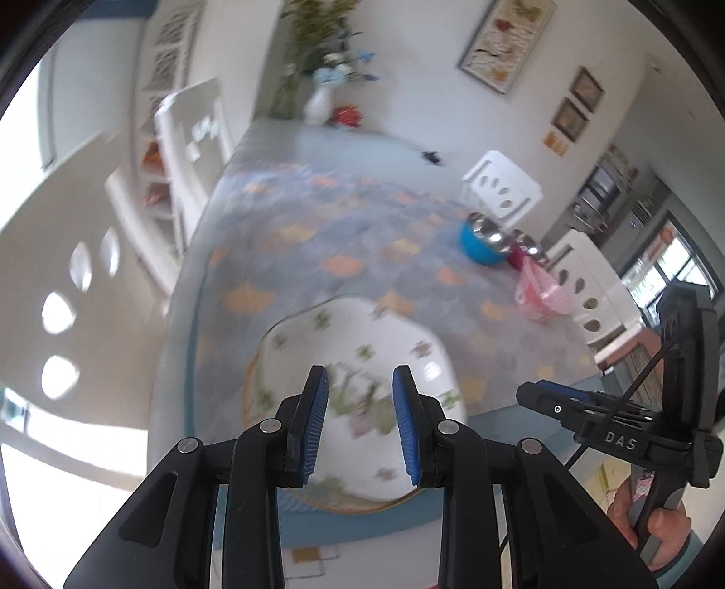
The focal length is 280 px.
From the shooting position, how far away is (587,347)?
1.650 ft

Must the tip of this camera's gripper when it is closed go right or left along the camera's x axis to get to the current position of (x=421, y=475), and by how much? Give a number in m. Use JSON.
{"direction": "right", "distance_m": 0.017}

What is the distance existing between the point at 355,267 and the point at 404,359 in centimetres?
16.6

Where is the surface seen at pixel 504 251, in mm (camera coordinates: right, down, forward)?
(280, -99, 484)

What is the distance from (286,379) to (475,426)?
0.748 ft

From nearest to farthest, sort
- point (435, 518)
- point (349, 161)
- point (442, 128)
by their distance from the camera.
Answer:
point (435, 518)
point (349, 161)
point (442, 128)

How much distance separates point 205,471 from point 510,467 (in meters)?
0.086

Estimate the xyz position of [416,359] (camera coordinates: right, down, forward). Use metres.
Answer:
(0.059, 0.059, 0.282)

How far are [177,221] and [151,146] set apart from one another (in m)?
0.342

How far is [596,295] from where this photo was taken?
560 millimetres

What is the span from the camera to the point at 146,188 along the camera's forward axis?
0.853 metres

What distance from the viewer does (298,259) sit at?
0.369 m

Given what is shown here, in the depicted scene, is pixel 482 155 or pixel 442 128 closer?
pixel 442 128

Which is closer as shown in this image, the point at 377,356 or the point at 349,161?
the point at 377,356

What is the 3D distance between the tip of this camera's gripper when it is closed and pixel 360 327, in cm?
15.5

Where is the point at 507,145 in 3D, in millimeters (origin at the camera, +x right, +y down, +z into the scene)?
(740, -786, 1086)

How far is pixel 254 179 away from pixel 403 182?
0.403 meters

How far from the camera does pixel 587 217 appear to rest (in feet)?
10.585

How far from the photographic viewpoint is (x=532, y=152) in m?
1.115

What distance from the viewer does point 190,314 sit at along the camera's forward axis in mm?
266

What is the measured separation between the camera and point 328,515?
190 millimetres

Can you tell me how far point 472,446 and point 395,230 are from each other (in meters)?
0.471

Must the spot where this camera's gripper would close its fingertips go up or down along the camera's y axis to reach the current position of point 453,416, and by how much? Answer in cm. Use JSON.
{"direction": "down", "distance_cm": 7.4}

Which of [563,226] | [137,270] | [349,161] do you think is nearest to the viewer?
[137,270]

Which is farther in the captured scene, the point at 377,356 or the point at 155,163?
the point at 155,163

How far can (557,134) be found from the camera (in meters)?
1.016

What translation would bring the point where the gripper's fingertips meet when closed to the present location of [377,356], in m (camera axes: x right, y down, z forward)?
(0.018, 0.021, 0.153)
